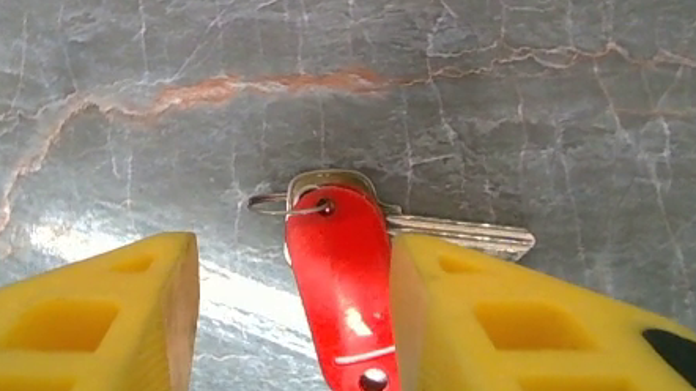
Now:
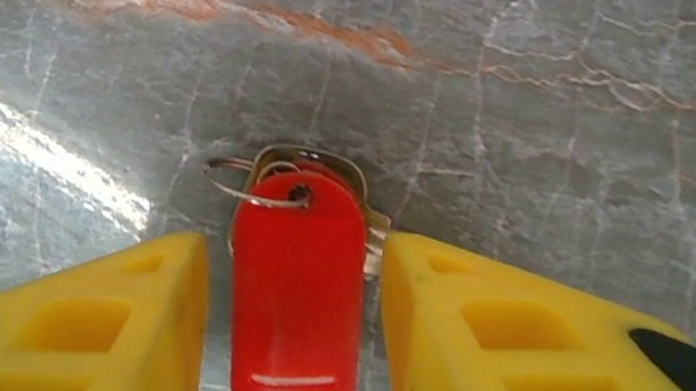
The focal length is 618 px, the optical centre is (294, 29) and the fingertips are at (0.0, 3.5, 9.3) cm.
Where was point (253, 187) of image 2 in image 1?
[289, 209]
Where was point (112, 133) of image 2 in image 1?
[184, 201]
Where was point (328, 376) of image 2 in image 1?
[390, 346]
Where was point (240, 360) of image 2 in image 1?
[321, 347]
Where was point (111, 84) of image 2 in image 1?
[174, 165]
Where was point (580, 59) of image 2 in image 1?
[503, 43]
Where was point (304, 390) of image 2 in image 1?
[376, 361]
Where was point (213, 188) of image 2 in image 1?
[264, 220]
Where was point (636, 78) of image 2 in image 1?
[552, 44]
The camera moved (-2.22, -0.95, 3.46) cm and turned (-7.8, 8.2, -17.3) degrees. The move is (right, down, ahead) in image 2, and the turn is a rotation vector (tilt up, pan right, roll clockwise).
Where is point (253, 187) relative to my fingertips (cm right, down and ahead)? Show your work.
Same point in image 1: (289, 209)
Lens distortion: small
Corrected for the turn = (289, 209) rotated by (7.8, -8.2, 17.3) degrees = (162, 101)
Shift in x = 162 - 253 = -91 px
Pixels from centre = 162 - 294 = -132 px
Depth = (focal length * move right - pixels from centre * move ahead) / shift = (618 * (-2.22) - (-132) * 3.46) / (-91) = (-1371.96 - (-456.72)) / (-91) = -915.24 / (-91) = 10.1 cm
Right of the camera = (x - centre x) * depth / focal length = (253 - 294) * 10.1 / 618 = -0.7 cm
Down from the camera = (y - centre y) * depth / focal length = (187 - 29) * 10.1 / 618 = 2.6 cm
Offset = (right, down, depth) - fingertips = (-0.7, 2.6, 10.1) - (0.0, 3.5, 9.3) = (-0.7, -0.9, 0.8) cm
Would the fingertips close on that exact spot? maybe
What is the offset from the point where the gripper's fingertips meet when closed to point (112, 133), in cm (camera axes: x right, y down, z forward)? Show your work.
Same point in image 1: (184, 201)
Lens distortion: small
Corrected for the turn = (184, 201) rotated by (7.8, -8.2, 17.3) degrees = (60, 65)
Shift in y = 65 - 133 = -68 px
Pixels from centre = 65 - 29 = 36 px
Depth = (focal length * move down - pixels from centre * move ahead) / shift = (618 * (-0.95) - 36 * 3.46) / (-68) = (-587.1 - 124.56) / (-68) = -711.66 / (-68) = 10.5 cm
Right of the camera = (x - centre x) * depth / focal length = (112 - 294) * 10.5 / 618 = -3.1 cm
Down from the camera = (y - centre y) * depth / focal length = (133 - 29) * 10.5 / 618 = 1.8 cm
Offset = (right, down, depth) - fingertips = (-3.1, 1.8, 10.5) - (0.0, 3.5, 9.3) = (-3.1, -1.7, 1.2) cm
Would the fingertips close on that exact spot? no
